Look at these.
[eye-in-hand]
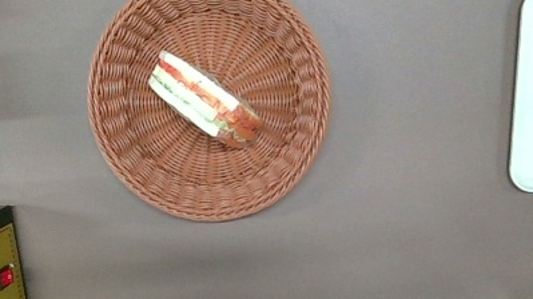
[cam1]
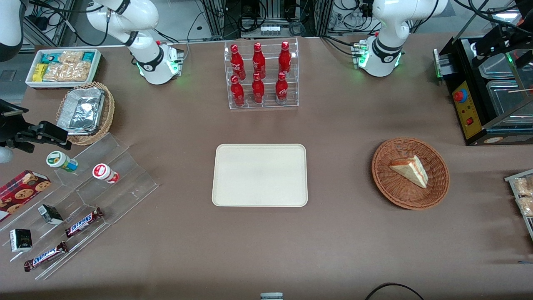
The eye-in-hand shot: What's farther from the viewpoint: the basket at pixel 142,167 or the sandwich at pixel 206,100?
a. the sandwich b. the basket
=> b
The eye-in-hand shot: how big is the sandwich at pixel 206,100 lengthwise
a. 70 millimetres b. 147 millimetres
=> b
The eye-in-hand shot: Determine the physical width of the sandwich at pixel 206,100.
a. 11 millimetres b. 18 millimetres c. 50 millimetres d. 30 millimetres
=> c
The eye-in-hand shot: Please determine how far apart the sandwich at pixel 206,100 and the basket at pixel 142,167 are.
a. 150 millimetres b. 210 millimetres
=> a
